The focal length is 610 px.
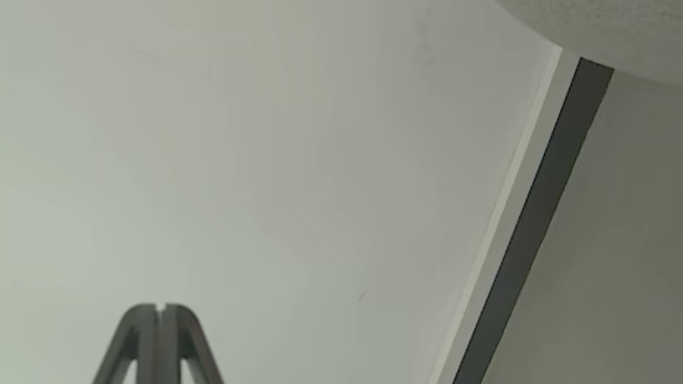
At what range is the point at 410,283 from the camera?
771 mm

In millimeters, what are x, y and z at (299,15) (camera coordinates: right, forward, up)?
(-43, 618, 167)

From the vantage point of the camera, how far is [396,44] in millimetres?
659

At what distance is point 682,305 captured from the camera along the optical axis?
24.61 inches

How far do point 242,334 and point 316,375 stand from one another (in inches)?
4.75

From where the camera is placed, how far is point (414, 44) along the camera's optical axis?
0.665 m

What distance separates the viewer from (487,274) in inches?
30.92

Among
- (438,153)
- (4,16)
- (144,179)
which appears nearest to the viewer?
(4,16)

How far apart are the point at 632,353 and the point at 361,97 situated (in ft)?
1.198

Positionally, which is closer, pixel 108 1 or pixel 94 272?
pixel 108 1

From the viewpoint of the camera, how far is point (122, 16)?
56.2cm

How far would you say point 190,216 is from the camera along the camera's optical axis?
0.652 m

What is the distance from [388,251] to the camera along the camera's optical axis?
0.746 m

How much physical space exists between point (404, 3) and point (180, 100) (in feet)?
0.762

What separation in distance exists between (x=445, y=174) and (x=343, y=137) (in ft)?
0.422

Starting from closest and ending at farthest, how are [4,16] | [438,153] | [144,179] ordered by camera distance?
[4,16] → [144,179] → [438,153]

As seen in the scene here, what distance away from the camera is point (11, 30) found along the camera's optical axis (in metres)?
0.534

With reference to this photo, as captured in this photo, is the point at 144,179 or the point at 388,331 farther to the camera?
the point at 388,331

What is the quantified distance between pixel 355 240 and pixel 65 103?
0.355 m

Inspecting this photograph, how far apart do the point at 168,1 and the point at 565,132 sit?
0.445 m

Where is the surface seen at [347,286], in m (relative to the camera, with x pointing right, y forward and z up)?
(0.006, 0.746, -0.112)

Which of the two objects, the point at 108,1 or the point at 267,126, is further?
the point at 267,126

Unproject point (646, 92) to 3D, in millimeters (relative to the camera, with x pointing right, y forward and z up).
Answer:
(285, 697, 91)
